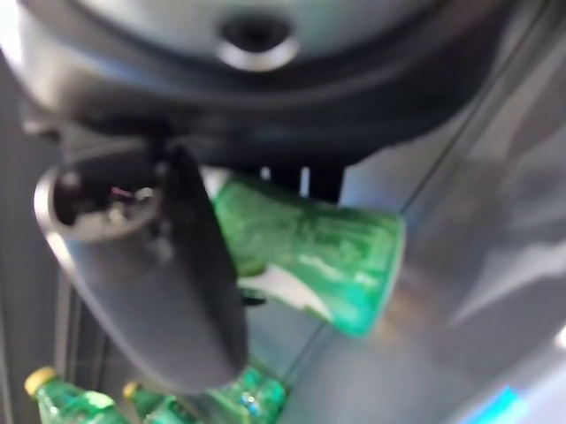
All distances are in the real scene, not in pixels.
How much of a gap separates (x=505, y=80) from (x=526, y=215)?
10.5cm

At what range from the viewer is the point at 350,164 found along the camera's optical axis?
7.7 cm

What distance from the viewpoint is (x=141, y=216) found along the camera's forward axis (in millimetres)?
48

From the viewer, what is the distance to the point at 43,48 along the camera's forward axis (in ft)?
0.14

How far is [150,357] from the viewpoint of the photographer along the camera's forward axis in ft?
0.21

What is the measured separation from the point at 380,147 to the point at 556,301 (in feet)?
0.47

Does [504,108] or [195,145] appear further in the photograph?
[504,108]

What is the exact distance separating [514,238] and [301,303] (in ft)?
0.51

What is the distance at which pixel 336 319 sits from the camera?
0.08 m

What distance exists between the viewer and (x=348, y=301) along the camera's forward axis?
0.262 ft

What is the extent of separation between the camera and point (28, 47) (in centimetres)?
4.2

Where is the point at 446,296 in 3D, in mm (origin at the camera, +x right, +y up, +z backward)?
(113, -52, -184)

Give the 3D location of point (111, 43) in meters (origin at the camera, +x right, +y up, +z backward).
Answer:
(-0.026, 0.027, -0.041)

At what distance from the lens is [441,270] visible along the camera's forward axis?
7.60 inches

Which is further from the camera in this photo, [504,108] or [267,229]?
[504,108]

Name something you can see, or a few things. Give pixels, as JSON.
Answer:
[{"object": "green bottle", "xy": [309, 252]}]
